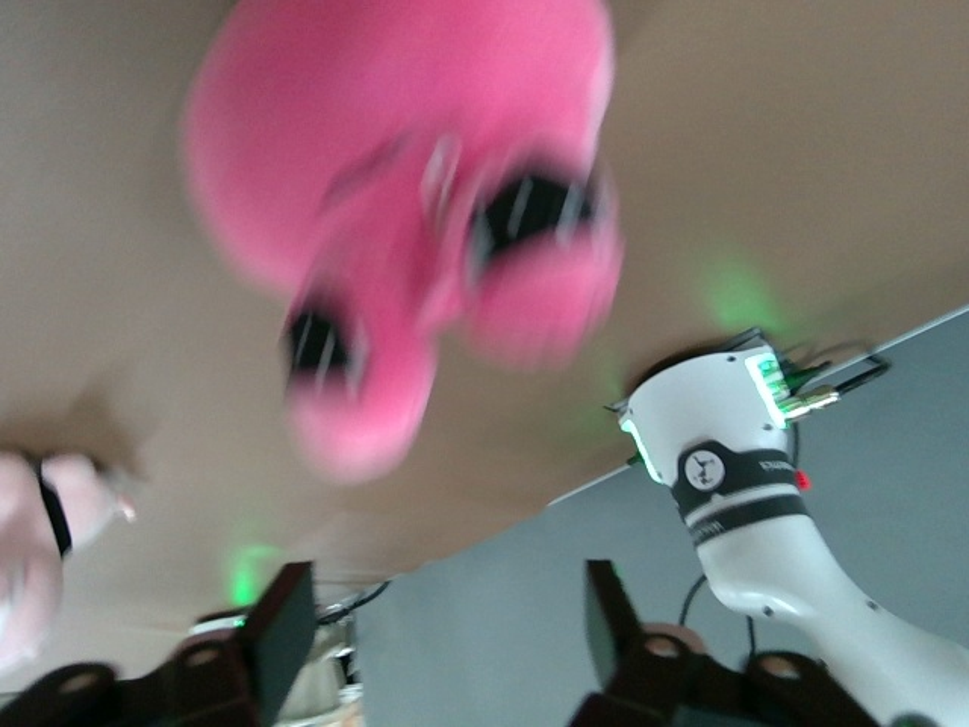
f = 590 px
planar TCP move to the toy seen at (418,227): Left 0.010 meters; up 0.099 meters.
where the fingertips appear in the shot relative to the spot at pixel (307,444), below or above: Below.
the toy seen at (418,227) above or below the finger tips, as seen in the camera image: Above.
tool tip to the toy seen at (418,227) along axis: 0.024 meters.
